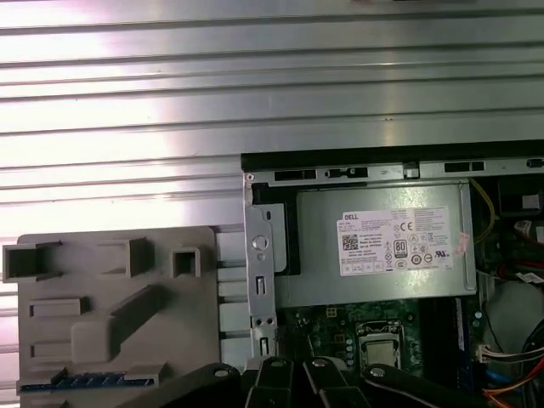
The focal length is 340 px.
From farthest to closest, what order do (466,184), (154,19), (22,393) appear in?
(154,19) > (22,393) > (466,184)

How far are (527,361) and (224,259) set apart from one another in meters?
0.321

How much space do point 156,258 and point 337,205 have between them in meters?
0.231

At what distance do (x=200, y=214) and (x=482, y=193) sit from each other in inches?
11.05

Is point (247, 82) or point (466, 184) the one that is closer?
point (466, 184)

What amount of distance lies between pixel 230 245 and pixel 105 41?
0.901 ft

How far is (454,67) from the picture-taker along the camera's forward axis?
0.391 m

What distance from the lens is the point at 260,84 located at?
0.385 metres

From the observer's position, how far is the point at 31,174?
37.7 cm

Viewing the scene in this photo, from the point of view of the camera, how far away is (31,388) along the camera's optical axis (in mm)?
340

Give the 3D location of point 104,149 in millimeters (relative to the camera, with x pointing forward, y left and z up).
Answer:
(379, 189, 67)

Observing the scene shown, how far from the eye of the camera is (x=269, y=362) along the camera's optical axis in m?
0.112

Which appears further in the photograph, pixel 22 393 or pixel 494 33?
pixel 494 33

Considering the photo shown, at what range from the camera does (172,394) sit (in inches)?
3.59

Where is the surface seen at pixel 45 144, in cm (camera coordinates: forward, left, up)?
(37.8, 25.5, 7.3)

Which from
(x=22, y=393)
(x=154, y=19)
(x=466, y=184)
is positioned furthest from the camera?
(x=154, y=19)

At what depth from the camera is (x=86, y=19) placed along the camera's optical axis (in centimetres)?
38.3

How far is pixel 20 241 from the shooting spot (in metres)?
0.368

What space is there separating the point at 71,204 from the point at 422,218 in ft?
1.177

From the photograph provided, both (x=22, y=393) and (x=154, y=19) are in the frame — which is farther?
(x=154, y=19)

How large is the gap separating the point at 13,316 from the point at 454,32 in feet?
1.971

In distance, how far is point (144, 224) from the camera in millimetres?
377

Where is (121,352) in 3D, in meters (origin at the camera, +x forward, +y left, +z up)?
(0.367, 0.163, -0.158)
